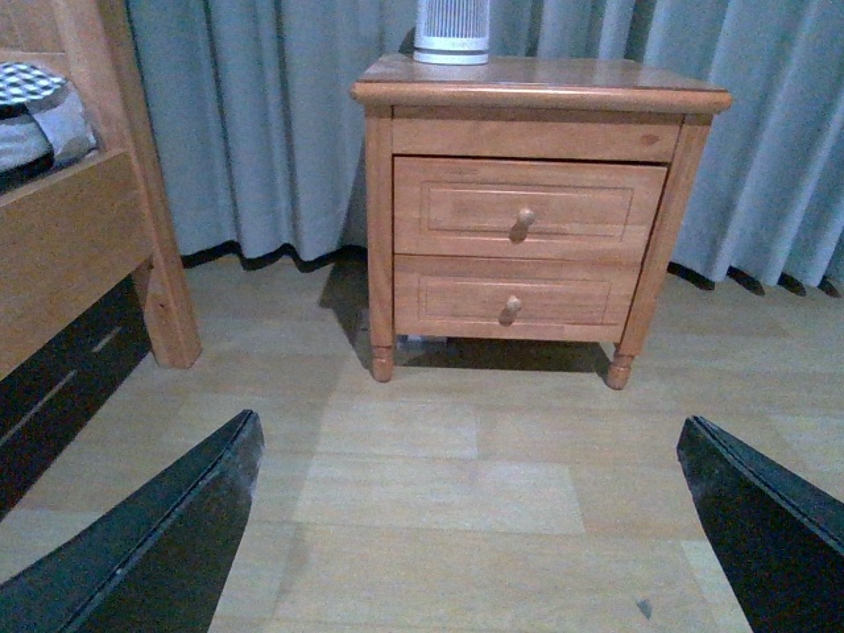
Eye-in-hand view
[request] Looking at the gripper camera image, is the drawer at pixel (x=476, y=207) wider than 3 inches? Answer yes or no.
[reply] yes
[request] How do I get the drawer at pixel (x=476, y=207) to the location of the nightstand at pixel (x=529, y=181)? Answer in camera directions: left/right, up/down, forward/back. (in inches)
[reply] right 2.7 inches; up 1.2 inches; back 0.8 inches
